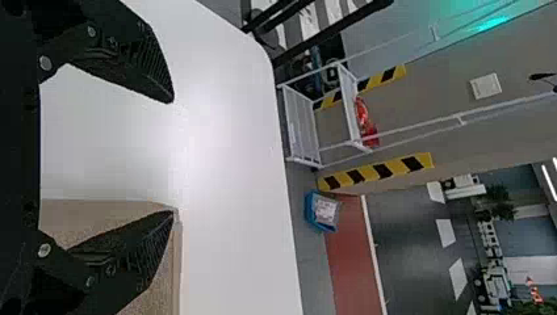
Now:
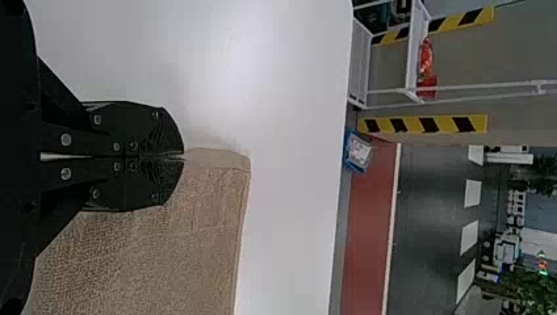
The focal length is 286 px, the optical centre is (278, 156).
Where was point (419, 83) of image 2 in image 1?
[363, 134]
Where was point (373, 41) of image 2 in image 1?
[315, 106]
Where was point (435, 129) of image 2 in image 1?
[389, 173]
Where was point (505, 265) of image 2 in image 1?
[502, 301]
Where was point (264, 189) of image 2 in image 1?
[198, 236]
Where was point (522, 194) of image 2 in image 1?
[489, 224]
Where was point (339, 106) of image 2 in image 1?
[273, 145]
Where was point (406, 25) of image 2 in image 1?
[339, 89]
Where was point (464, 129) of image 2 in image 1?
[414, 168]
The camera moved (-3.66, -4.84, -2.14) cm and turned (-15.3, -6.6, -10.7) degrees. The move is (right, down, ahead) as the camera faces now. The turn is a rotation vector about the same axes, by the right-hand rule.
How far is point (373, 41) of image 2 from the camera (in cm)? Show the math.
In image 1: (315, 106)
Lens distortion: small
With the camera's turn undone = (315, 106) rotated by (15.3, 6.6, 10.7) degrees = (371, 32)
Disparity in y = 32 − 41 = -9 px, too small to triangulate
Depth by eye ≈ 205.0 cm
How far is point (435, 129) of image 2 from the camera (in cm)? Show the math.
In image 1: (389, 173)
Lens distortion: small
With the camera's turn undone = (389, 173) rotated by (15.3, 6.6, 10.7) degrees = (432, 120)
Disparity in y = 120 − 129 = -9 px, too small to triangulate
Depth by eye ≈ 176.3 cm
